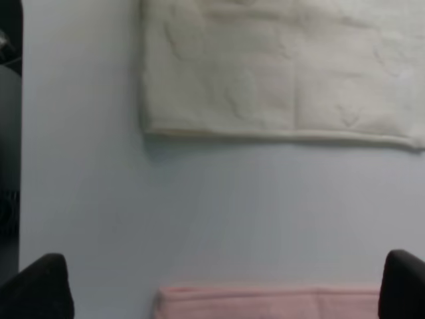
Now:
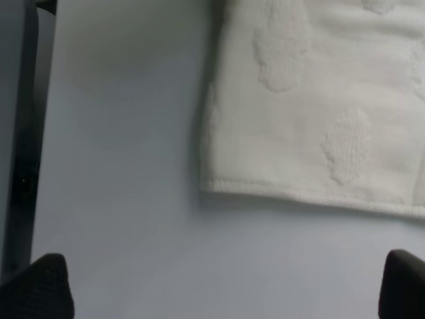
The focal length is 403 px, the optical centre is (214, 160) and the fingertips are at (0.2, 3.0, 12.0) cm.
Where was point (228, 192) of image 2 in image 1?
[163, 129]
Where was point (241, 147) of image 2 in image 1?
[168, 99]
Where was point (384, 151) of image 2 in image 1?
[268, 95]
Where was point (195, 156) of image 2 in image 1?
[138, 114]
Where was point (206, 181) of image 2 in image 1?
[147, 123]
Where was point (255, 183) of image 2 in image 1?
[182, 121]
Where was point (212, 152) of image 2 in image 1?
[148, 103]
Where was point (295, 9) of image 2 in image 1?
[190, 7]
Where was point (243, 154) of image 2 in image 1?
[170, 103]
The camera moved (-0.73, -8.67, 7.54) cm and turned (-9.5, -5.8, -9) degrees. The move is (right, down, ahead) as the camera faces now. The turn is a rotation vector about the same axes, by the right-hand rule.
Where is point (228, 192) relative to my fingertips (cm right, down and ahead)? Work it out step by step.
In image 1: (163, 129)
Lens distortion: small
Corrected for the turn = (163, 129) rotated by (9.5, 5.8, 9) degrees = (214, 56)
Shift in y = 56 − 192 = -136 px
Pixels from centre = 56 − 160 = -104 px
Depth = (focal length × move down − pixels from centre × move ahead) ÷ shift = (403 × (-8.67) − (-104) × 7.54) ÷ (-136) = (-3494.01 − (-784.16)) ÷ (-136) = -2709.85 ÷ (-136) = 19.9 cm
Right of the camera = (x − centre x) × depth ÷ focal length = (228 − 214) × 19.9 ÷ 403 = 0.7 cm
Down from the camera = (y − centre y) × depth ÷ focal length = (192 − 160) × 19.9 ÷ 403 = 1.6 cm
From the fingertips = (right, down, depth) − fingertips = (0.7, 1.6, 19.9) − (0.2, 3.0, 12.0) = (0.5, -1.4, 7.9) cm
Between the fingers? no
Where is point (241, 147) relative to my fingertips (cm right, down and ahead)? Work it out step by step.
In image 1: (168, 99)
Lens distortion: small
Corrected for the turn = (168, 99) rotated by (9.5, 5.8, 9) degrees = (224, 25)
Shift in y = 25 − 147 = -122 px
Pixels from centre = 25 − 160 = -135 px
Depth = (focal length × move down − pixels from centre × move ahead) ÷ shift = (403 × (-8.67) − (-135) × 7.54) ÷ (-122) = (-3494.01 − (-1017.9)) ÷ (-122) = -2476.11 ÷ (-122) = 20.3 cm
Right of the camera = (x − centre x) × depth ÷ focal length = (241 − 214) × 20.3 ÷ 403 = 1.4 cm
Down from the camera = (y − centre y) × depth ÷ focal length = (147 − 160) × 20.3 ÷ 403 = -0.7 cm
From the fingertips = (right, down, depth) − fingertips = (1.4, -0.7, 20.3) − (0.2, 3.0, 12.0) = (1.2, -3.7, 8.3) cm
Between the fingers? no
